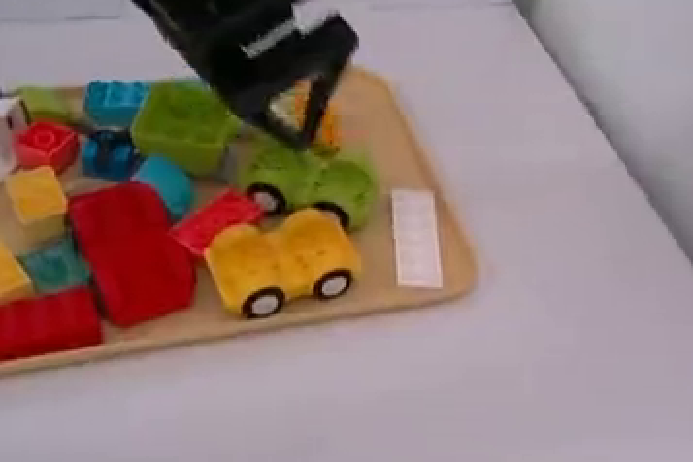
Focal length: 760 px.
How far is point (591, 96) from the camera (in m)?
0.739
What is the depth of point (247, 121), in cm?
33.9
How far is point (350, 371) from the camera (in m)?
0.480
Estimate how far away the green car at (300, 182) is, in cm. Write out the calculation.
Physical span ≈ 9.8 cm
Opposite edges: (241, 171), (374, 197)
Apparent span = √((374 - 241)² + (197 - 171)²) = 136 px
Distance from the camera = focal length × physical span / apparent span = 760 × 9.8 / 136 = 54.8 cm
